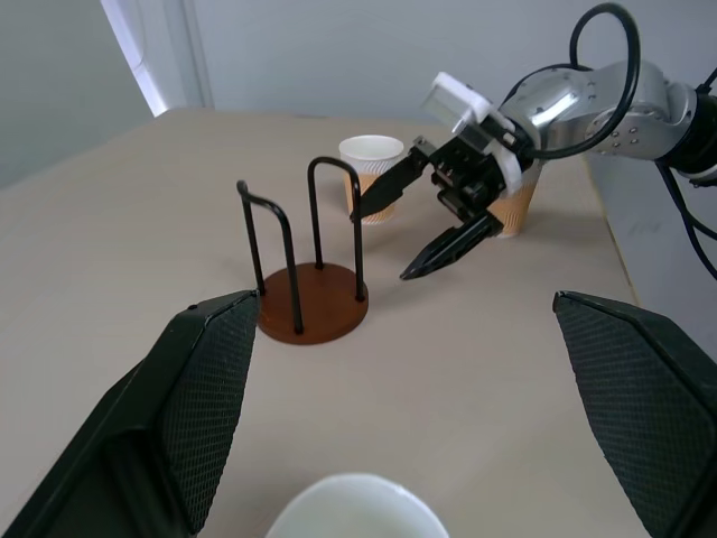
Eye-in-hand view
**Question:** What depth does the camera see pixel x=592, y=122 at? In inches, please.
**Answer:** Approx. 12.7 inches.

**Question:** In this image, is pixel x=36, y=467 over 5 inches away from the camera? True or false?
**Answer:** True.

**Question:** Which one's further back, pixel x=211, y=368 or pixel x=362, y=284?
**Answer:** Pixel x=362, y=284.

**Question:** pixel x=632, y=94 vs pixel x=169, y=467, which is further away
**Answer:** Pixel x=632, y=94.

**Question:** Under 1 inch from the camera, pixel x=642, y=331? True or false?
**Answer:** False.

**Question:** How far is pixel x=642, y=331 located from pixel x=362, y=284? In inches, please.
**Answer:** Approx. 12.2 inches.

